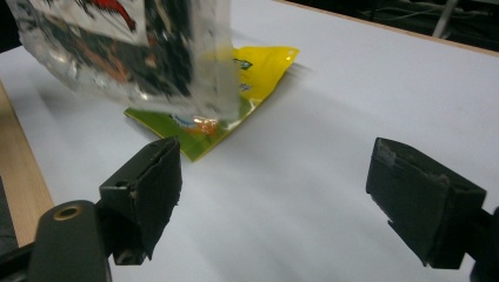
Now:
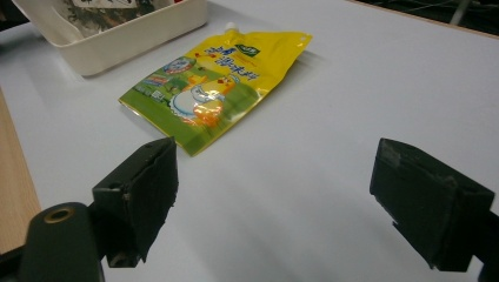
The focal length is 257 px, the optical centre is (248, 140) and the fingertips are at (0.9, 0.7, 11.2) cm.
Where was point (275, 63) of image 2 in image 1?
[267, 75]
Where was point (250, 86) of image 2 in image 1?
[244, 97]
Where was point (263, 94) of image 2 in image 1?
[255, 104]
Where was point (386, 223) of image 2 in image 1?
[380, 223]
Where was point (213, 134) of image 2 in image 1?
[212, 141]
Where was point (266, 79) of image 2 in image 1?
[259, 90]
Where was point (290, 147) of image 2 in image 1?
[282, 151]
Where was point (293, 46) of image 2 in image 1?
[282, 59]
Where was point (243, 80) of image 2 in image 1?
[237, 91]
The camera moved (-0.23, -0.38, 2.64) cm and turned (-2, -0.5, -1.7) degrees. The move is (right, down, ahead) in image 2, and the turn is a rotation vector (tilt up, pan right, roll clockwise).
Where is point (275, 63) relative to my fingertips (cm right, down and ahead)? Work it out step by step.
Same point in image 1: (267, 75)
Lens distortion: small
Without the rotation = (267, 75) rotated by (2, 0.5, 1.7) degrees = (272, 66)
Shift in x = 272 − 275 = -3 px, too small to triangulate
Depth ≈ 29.5 cm
Right of the camera = (x − centre x) × depth / focal length = (275 − 248) × 29.5 / 257 = 3.1 cm
Down from the camera = (y − centre y) × depth / focal length = (63 − 140) × 29.5 / 257 = -8.8 cm
From the fingertips = (right, down, depth) − fingertips = (3.1, -8.8, 29.5) − (0.9, 0.7, 11.2) = (2.2, -9.5, 18.3) cm
Between the fingers? no
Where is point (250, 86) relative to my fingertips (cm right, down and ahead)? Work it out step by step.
Same point in image 1: (244, 97)
Lens distortion: small
Without the rotation = (244, 97) rotated by (2, 0.5, 1.7) degrees = (248, 88)
Shift in x = 248 − 250 = -2 px, too small to triangulate
Depth ≈ 26.9 cm
Right of the camera = (x − centre x) × depth / focal length = (250 − 248) × 26.9 / 257 = 0.2 cm
Down from the camera = (y − centre y) × depth / focal length = (86 − 140) × 26.9 / 257 = -5.7 cm
From the fingertips = (right, down, depth) − fingertips = (0.2, -5.7, 26.9) − (0.9, 0.7, 11.2) = (-0.7, -6.4, 15.7) cm
Between the fingers? no
